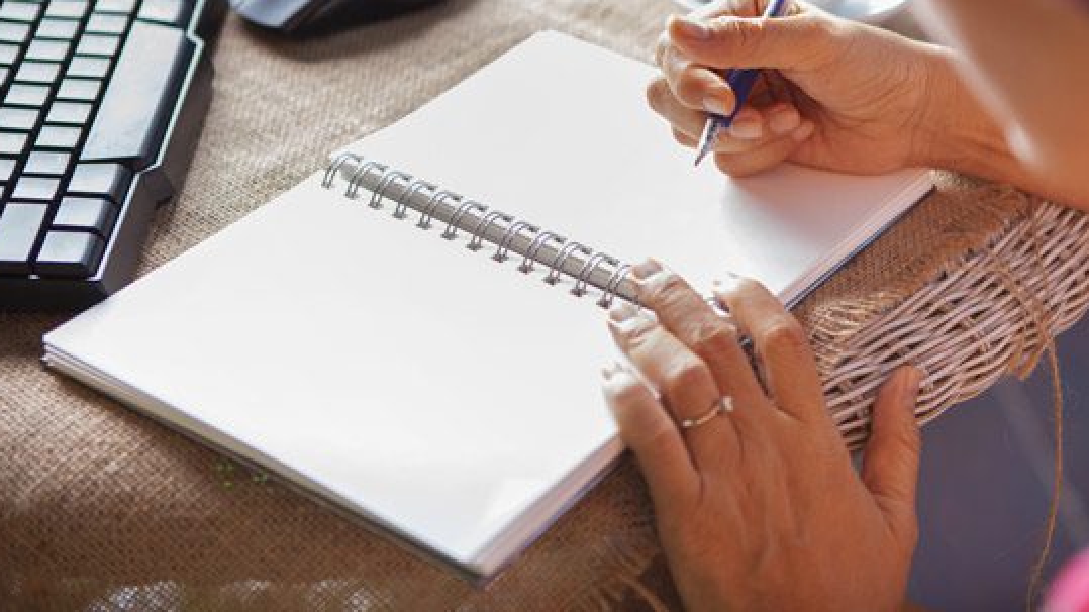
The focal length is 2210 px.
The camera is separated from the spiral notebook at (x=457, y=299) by 35 inches.
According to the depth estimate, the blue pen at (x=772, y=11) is 39 inches from the camera.
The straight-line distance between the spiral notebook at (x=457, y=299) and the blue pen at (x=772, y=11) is 8 inches.
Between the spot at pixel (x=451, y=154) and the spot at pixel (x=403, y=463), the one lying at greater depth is the spot at pixel (x=451, y=154).
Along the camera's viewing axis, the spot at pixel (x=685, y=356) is 34 inches out.
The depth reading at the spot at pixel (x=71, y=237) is 35 inches.
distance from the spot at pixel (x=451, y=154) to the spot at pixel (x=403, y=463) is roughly 7 inches
